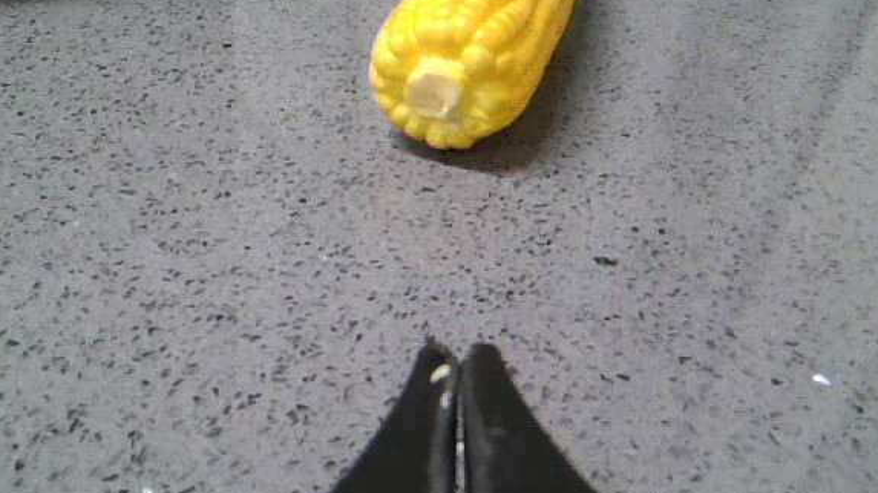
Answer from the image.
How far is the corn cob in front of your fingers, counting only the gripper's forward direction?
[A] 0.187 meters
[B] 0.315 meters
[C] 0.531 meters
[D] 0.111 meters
D

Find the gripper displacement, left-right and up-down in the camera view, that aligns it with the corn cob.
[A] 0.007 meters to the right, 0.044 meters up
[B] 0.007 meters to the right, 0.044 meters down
A

